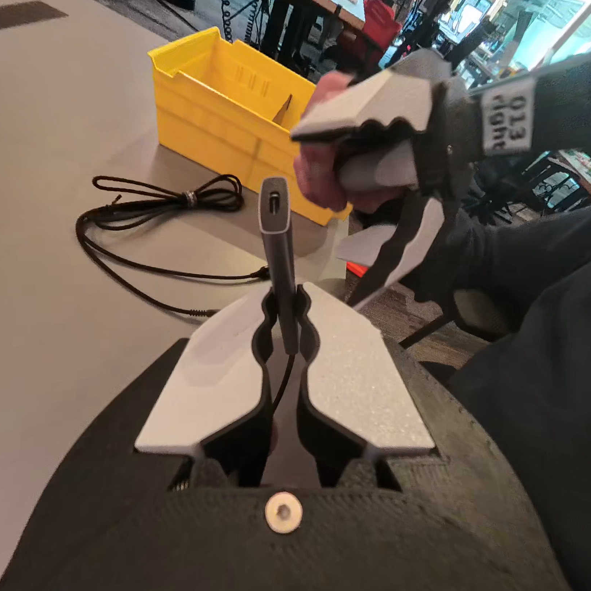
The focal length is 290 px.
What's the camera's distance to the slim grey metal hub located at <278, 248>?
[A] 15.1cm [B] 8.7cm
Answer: B
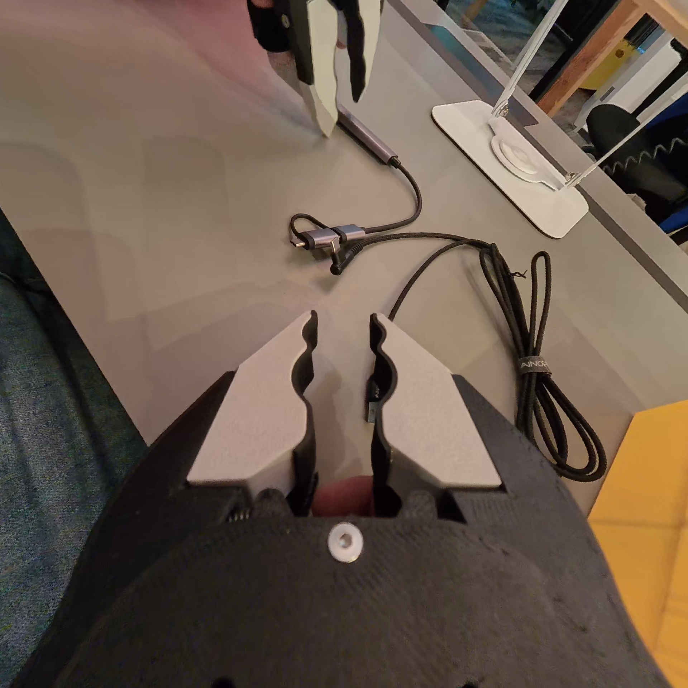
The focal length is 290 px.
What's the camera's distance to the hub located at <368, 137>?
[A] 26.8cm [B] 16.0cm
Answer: A
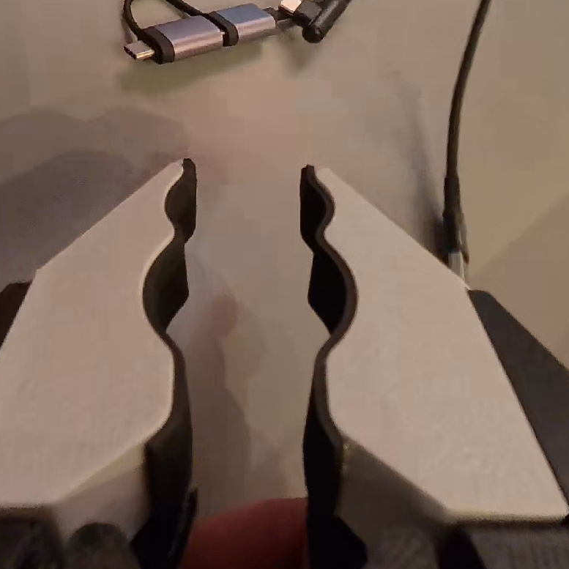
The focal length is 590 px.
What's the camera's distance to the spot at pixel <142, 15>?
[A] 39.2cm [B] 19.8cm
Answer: B
